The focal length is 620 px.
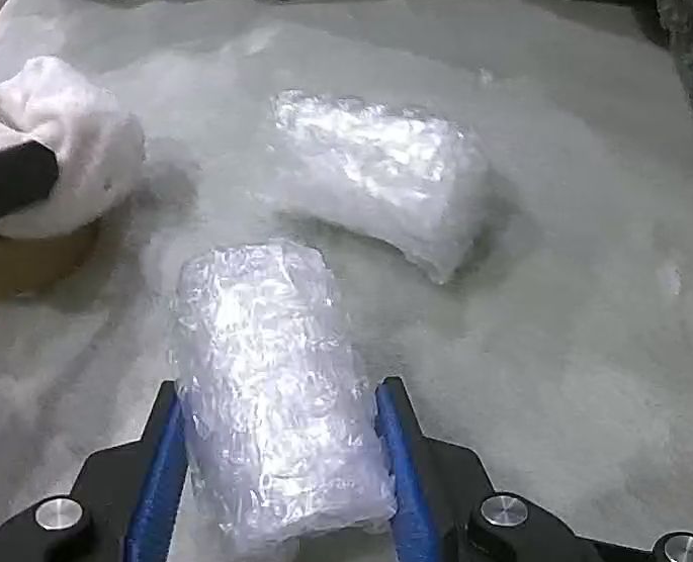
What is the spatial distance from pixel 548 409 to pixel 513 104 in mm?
116

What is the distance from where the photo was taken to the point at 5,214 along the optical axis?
152 millimetres

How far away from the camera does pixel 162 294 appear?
178 millimetres

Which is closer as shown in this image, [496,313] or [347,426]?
[347,426]

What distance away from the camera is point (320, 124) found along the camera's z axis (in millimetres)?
168

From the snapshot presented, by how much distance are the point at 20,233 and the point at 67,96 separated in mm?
44

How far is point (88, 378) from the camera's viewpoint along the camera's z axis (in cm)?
16.3

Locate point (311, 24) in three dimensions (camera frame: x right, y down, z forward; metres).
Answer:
(-0.015, -0.119, 0.273)

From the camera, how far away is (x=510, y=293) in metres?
0.156

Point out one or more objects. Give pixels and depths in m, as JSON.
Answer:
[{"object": "brown paper cup", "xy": [25, 266], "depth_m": 0.180}, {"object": "white fluffy wad", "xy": [91, 150], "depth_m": 0.165}]

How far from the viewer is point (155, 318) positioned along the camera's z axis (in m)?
0.173

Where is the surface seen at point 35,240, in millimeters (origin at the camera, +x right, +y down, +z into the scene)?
(-96, -12, 175)

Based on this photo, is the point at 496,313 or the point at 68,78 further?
the point at 68,78

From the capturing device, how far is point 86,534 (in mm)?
72

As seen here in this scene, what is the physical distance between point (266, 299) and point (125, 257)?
0.294ft

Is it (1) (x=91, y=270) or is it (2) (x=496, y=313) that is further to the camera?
(1) (x=91, y=270)

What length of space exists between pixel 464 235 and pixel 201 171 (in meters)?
0.104

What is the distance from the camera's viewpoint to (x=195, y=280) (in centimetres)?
12.7
